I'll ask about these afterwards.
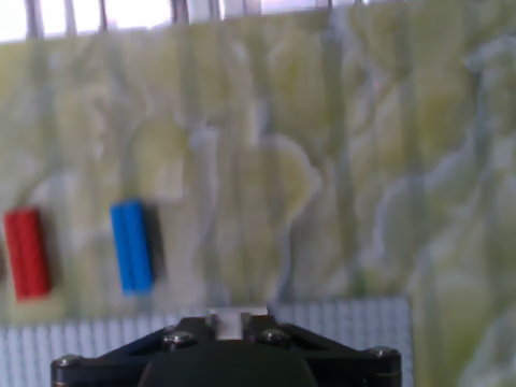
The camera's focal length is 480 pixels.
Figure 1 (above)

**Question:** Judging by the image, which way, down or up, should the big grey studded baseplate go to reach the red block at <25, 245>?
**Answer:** Up

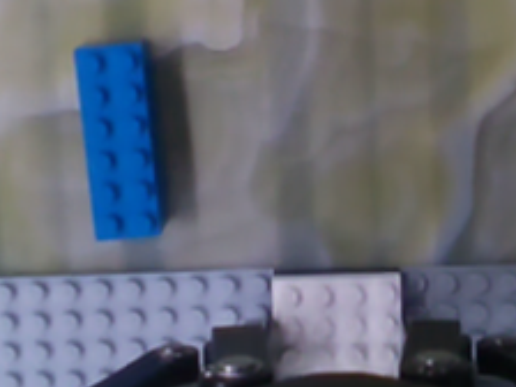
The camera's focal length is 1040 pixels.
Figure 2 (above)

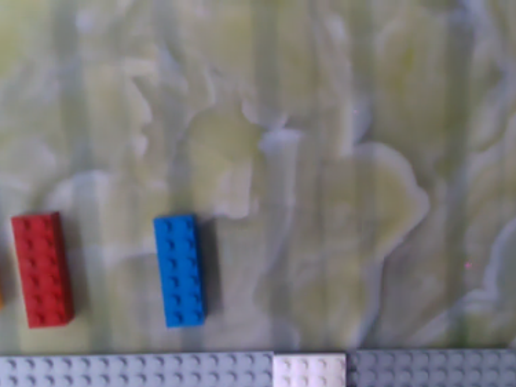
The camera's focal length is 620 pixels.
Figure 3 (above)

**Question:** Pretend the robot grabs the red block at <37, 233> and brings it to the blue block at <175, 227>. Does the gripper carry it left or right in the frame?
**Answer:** Right

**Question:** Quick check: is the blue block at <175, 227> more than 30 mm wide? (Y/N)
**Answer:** N

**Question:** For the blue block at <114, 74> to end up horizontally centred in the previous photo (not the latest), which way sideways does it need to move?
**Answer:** Right

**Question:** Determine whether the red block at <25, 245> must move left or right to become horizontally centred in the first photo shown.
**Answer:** Right

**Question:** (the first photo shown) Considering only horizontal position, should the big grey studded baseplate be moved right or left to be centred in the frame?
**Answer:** Right

